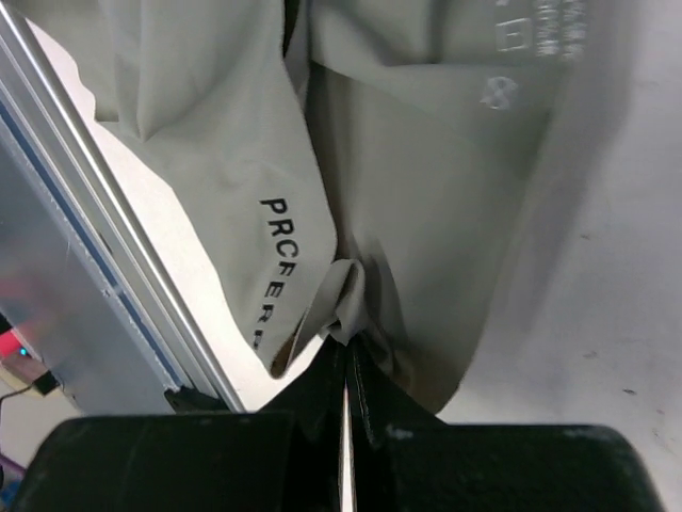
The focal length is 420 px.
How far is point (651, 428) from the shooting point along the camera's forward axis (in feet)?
0.358

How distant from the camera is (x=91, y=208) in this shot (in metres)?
0.228

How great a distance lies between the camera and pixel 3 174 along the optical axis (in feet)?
0.880

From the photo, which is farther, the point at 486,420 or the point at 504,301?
the point at 486,420

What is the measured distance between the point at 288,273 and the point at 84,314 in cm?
28.6

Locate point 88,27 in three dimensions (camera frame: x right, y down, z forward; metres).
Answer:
(-0.094, -0.085, 0.150)

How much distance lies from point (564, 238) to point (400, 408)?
54 millimetres

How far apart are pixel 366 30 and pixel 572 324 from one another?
8.7cm

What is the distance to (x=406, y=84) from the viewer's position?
8.7cm

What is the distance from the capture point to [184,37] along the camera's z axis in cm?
10.0

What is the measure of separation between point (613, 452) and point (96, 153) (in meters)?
0.228

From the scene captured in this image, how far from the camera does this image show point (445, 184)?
0.335ft

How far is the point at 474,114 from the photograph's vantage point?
84 mm

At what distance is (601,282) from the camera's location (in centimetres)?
9.6

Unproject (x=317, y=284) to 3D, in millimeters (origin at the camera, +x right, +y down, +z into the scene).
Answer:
(-10, 7, 134)

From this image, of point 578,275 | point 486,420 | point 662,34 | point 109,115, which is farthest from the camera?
point 109,115

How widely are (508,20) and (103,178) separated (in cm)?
19.8

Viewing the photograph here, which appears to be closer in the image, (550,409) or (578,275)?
(578,275)

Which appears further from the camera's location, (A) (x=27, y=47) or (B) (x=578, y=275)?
(A) (x=27, y=47)

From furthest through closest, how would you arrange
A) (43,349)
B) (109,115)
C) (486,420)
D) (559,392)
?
1. (43,349)
2. (109,115)
3. (486,420)
4. (559,392)

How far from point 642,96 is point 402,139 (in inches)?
1.94

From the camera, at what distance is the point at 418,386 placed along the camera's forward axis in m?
0.145

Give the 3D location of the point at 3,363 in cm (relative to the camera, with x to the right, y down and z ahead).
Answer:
(-56.1, 16.3, 67.2)
